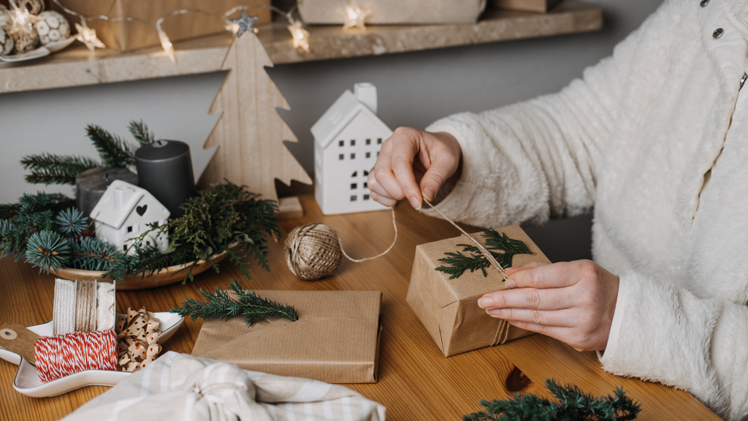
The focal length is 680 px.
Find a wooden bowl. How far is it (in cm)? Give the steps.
Position in the image: (142, 280)
Edges: (51, 272), (224, 258)
Size in the image = sqrt((224 - 51)^2 + (272 - 258)^2) = 174 px
Actual size: about 21.7 cm
Depth = focal length * actual size / size in the image = 680 * 21.7 / 174 = 84.8 cm
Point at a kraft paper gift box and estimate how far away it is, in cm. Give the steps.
Position in the image: (306, 338)
Edges: (195, 343), (380, 332)
Size in the image = sqrt((380 - 195)^2 + (343 - 332)^2) = 185 px
Actual size: about 20.3 cm
Depth = focal length * actual size / size in the image = 680 * 20.3 / 185 = 74.6 cm
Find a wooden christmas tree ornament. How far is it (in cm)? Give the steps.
Position in the image: (250, 125)
Edges: (242, 35), (279, 216)
Size in the image = sqrt((279 - 242)^2 + (216 - 35)^2) = 185 px
Actual size: about 28.5 cm
Depth = focal length * actual size / size in the image = 680 * 28.5 / 185 = 104.8 cm
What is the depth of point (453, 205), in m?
0.969
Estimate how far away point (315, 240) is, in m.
0.875
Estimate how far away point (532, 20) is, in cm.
130.4
